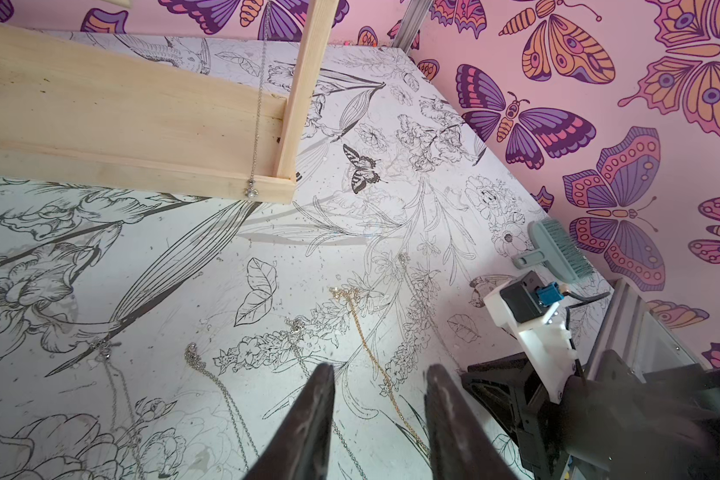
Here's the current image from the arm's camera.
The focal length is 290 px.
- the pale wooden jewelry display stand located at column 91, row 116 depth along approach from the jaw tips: 26 cm
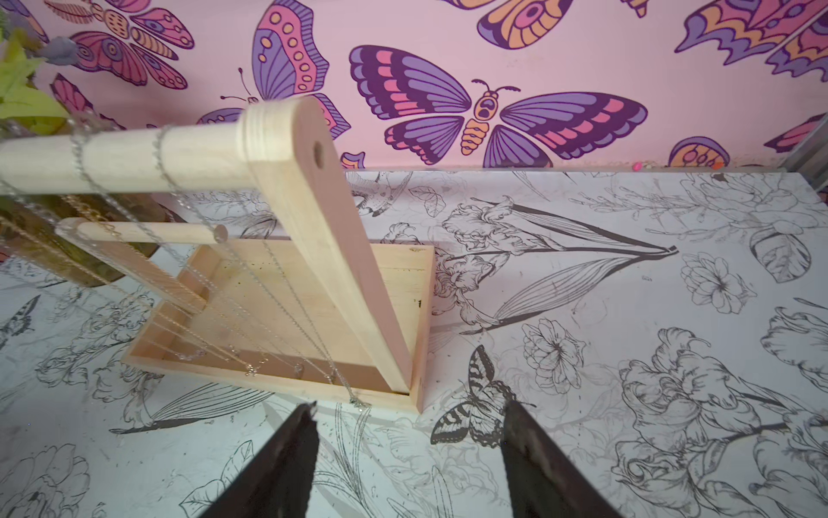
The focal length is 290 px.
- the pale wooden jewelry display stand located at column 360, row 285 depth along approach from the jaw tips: 4 cm
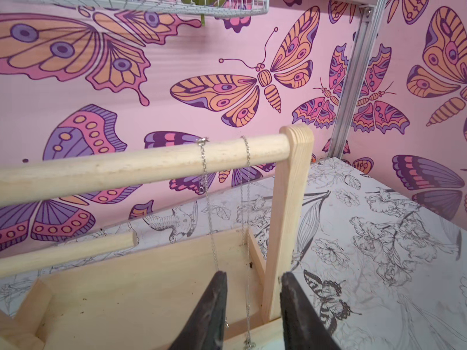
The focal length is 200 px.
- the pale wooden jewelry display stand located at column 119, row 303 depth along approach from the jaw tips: 10 cm
